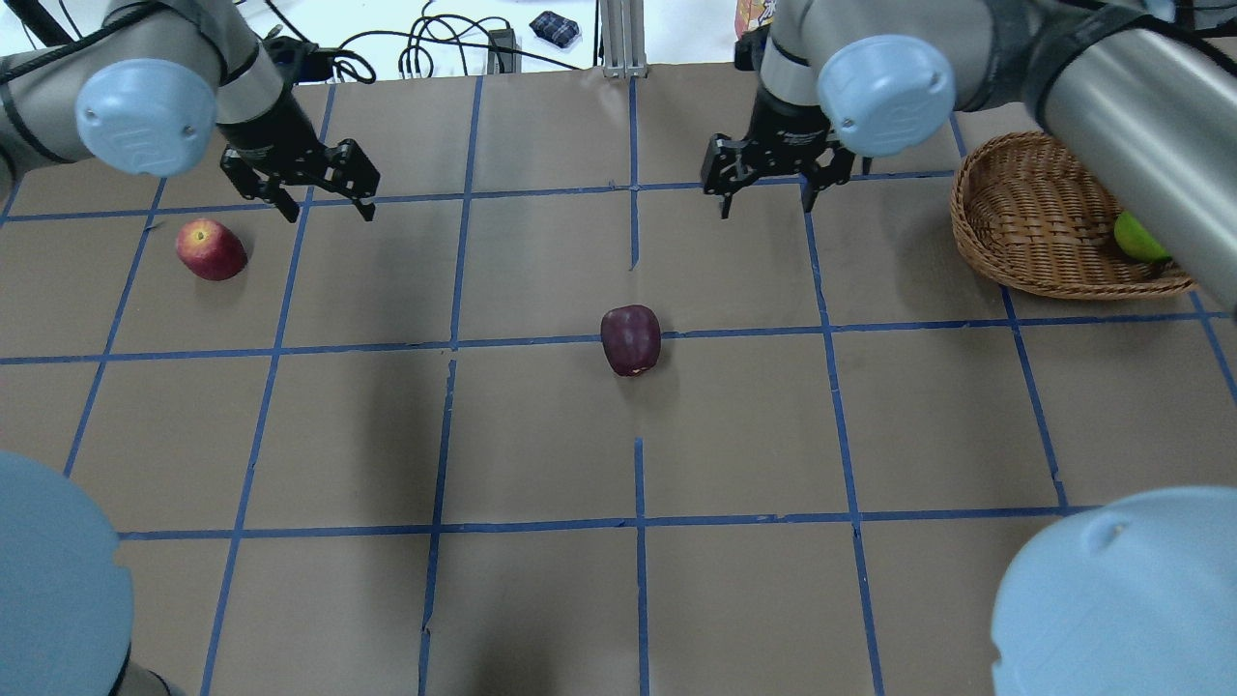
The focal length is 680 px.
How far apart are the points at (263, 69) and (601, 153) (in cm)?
51.3
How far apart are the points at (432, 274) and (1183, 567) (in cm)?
88.3
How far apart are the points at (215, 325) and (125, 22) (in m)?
0.550
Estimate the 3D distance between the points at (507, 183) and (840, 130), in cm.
63.8
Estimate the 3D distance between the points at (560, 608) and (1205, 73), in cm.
69.7
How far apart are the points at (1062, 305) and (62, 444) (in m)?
1.297
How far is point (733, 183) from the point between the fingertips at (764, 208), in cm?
7.5
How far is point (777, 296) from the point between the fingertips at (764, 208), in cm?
18.4
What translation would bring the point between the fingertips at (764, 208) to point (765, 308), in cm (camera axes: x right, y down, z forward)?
3.3, 10.2, 15.0
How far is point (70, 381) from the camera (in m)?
0.906
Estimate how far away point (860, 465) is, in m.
0.800
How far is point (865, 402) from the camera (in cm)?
83.2
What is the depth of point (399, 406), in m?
0.865
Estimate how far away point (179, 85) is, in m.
0.456
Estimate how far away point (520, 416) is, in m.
0.845
